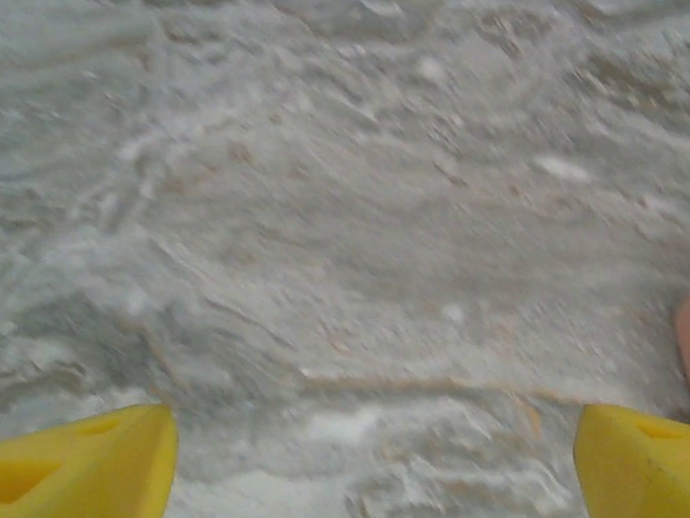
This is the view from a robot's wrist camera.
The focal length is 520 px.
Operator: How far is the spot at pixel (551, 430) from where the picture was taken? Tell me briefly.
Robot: Roughly 0.249 meters.
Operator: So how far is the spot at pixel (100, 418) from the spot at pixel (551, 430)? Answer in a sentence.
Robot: I'd say 0.222 meters.
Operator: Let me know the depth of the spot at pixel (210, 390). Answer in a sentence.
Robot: The depth is 0.273 meters.
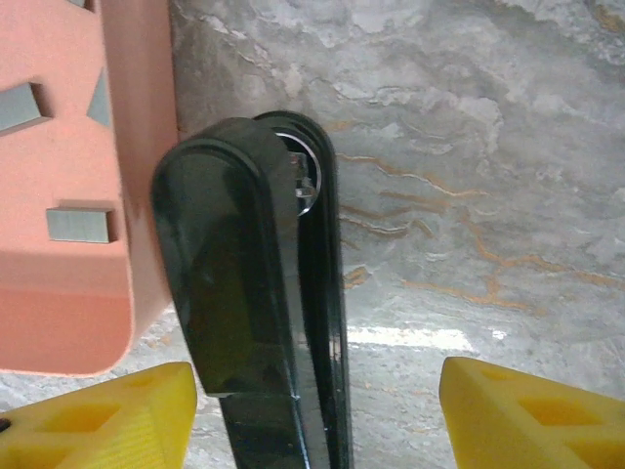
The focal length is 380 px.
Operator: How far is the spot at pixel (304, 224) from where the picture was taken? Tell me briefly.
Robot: Roughly 0.118 meters.
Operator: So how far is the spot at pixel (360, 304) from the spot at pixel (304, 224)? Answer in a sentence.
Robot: I'd say 0.041 meters.
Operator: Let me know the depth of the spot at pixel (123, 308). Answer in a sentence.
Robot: The depth is 0.149 meters.
